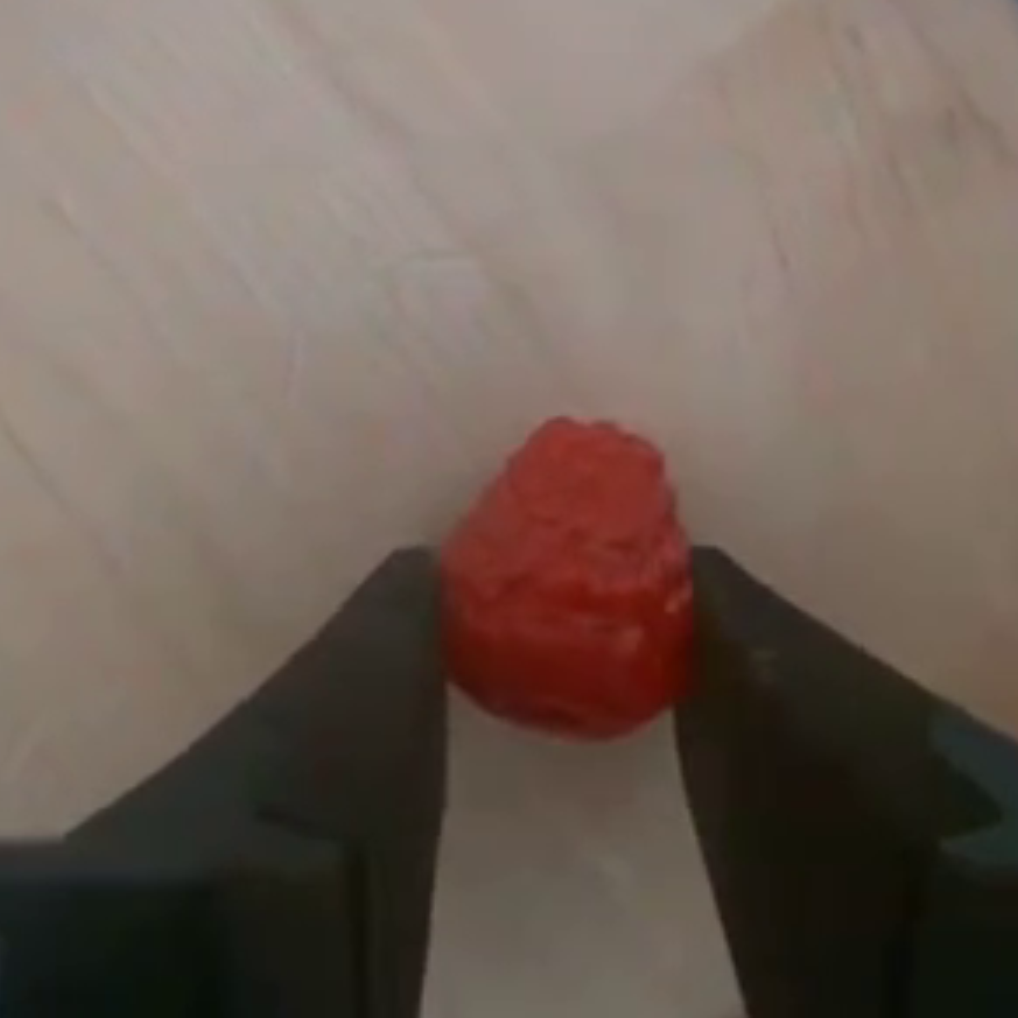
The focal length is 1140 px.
Ignore everything else; how wide is the small red berry in inches?
Answer: 0.8
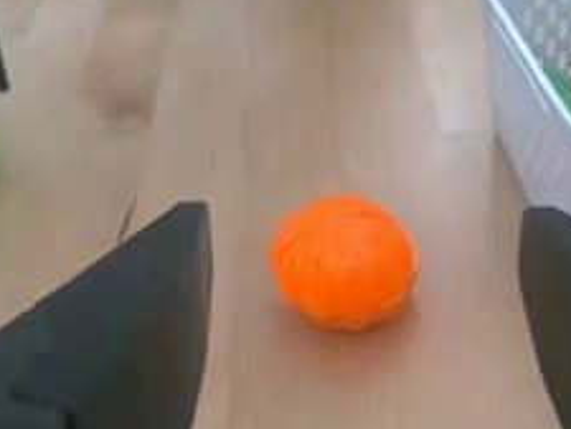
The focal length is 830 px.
Ignore everything else; how wide is the orange in inches?
Answer: 2.1
